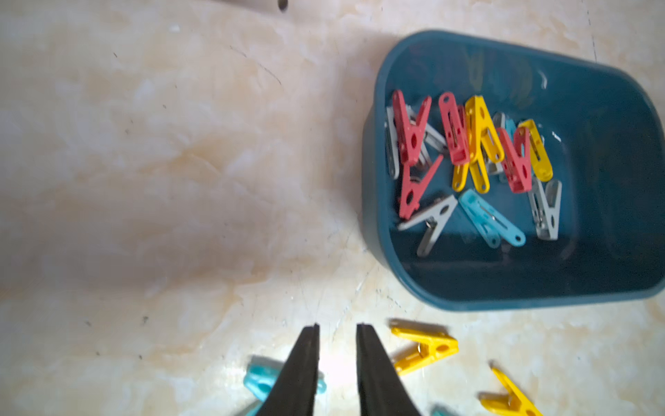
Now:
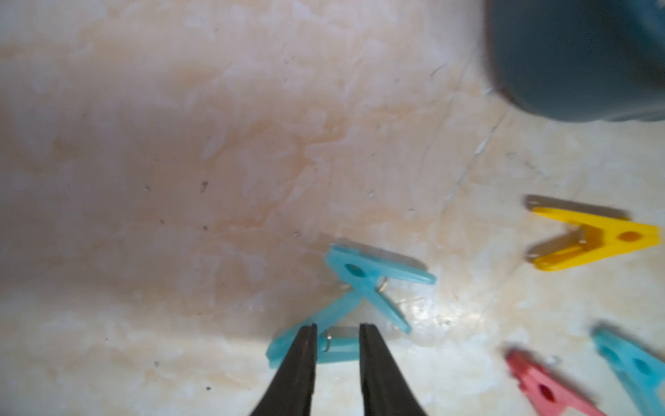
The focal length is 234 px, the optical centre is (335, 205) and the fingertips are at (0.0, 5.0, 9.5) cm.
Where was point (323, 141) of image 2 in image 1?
[249, 282]
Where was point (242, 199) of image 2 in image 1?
[178, 330]
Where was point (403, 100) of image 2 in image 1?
[309, 253]
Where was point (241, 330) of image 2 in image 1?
out of view
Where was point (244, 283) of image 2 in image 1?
[171, 404]
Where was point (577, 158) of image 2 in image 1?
[417, 293]
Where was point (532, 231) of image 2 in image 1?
[392, 343]
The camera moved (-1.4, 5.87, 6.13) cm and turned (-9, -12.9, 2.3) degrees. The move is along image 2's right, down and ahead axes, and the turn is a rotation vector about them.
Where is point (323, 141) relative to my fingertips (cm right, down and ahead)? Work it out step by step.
Match in image 1: (249, 282)
Lens distortion: small, but non-square pixels can throw off triangulation
Estimated depth ≈ 12.6 cm
Right of the camera ≈ -0.7 cm
Down from the camera ≈ -3.2 cm
From the fingertips = (right, down, depth) − fingertips = (-0.7, -3.2, 12.6) − (0.0, 5.0, 9.5) = (-0.7, -8.2, 3.1) cm
Would closing now pinch that exact spot? no
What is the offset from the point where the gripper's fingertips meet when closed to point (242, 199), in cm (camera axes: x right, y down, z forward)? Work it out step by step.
Match in image 1: (178, 330)
Lens distortion: small, but non-square pixels can throw off triangulation
Estimated depth ≈ 12.8 cm
Right of the camera = (x − centre x) × depth ÷ focal length = (242 − 335) × 12.8 ÷ 234 = -5.1 cm
Down from the camera = (y − centre y) × depth ÷ focal length = (199 − 205) × 12.8 ÷ 234 = -0.3 cm
From the fingertips = (right, down, depth) − fingertips = (-5.1, -0.3, 12.8) − (0.0, 5.0, 9.5) = (-5.1, -5.3, 3.3) cm
Would closing now pinch that exact spot? no
